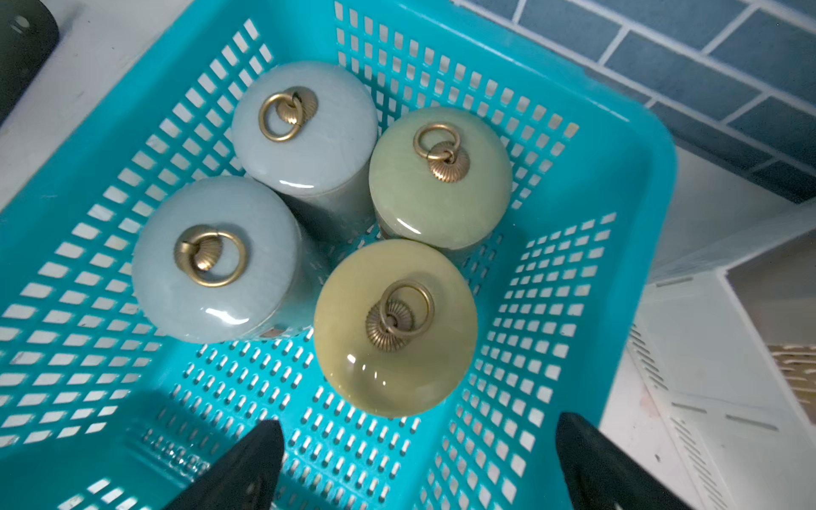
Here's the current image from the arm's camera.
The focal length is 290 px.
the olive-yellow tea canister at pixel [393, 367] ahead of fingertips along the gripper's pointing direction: 33 mm.
